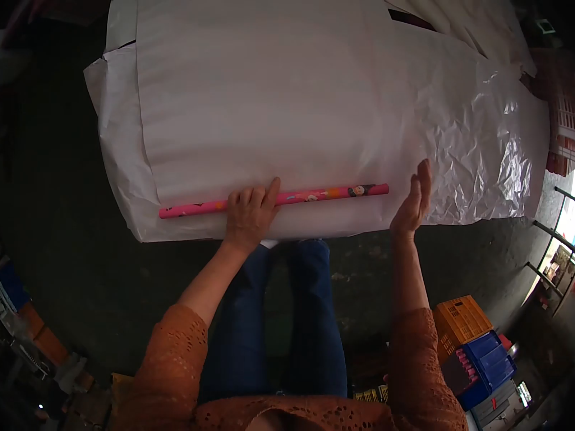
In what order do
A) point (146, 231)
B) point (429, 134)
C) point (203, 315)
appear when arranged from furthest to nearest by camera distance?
point (146, 231) > point (429, 134) > point (203, 315)

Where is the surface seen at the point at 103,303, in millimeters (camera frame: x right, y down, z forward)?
(-1394, 676, 1138)

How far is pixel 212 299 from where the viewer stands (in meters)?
0.334

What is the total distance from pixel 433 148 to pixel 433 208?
0.138 m

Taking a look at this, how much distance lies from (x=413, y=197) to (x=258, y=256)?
58.9cm

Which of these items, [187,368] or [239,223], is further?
[239,223]

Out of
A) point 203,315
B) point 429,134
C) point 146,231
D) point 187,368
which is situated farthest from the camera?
point 146,231

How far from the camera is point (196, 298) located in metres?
0.317

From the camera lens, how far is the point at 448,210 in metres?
0.436

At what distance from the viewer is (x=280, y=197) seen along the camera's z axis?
39.9 cm

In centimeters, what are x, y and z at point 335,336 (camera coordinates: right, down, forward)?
(13.4, 33.0, 53.2)

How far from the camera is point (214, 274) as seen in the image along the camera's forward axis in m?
0.353

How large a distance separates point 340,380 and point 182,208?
0.556 meters

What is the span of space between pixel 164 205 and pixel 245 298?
34.5 cm

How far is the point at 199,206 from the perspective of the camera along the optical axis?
0.406 m

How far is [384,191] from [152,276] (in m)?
1.561

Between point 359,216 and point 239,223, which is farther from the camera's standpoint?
point 359,216

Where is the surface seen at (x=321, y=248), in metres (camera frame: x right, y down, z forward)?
(0.134, 0.130, 0.867)

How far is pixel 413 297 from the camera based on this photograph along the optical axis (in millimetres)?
311

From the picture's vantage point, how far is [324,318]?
577 millimetres

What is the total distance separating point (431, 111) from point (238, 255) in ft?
1.603

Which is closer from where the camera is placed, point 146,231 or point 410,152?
point 410,152

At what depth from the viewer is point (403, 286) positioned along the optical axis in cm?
32.6
